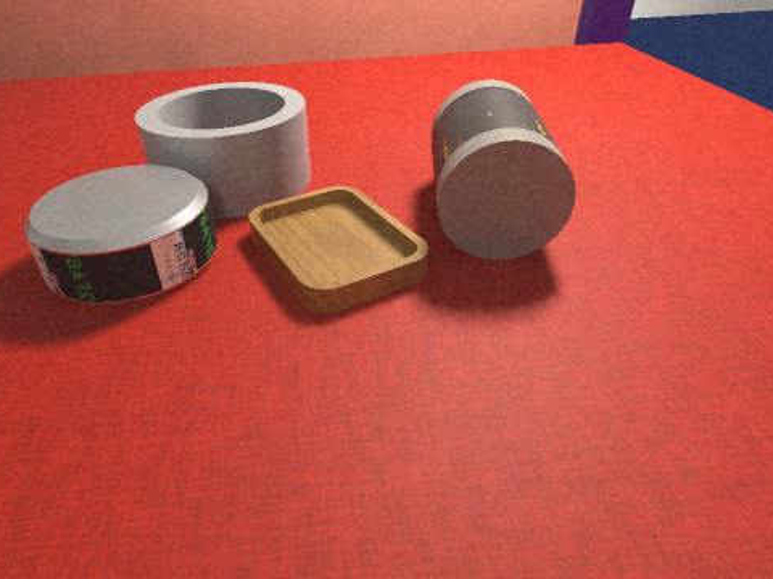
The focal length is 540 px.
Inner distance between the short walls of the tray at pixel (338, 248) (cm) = 8
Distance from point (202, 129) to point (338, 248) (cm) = 16
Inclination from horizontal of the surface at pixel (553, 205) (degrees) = 90
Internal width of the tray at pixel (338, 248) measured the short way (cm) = 6
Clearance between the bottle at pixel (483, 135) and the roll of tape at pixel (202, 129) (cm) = 7
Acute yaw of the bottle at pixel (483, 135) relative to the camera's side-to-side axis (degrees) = 88
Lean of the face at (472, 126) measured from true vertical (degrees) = 61
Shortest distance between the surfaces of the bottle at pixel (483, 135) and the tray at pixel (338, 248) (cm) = 1
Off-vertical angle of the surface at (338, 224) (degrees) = 90
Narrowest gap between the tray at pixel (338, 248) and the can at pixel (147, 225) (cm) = 2
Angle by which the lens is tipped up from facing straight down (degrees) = 53
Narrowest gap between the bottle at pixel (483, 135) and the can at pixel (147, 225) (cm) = 11
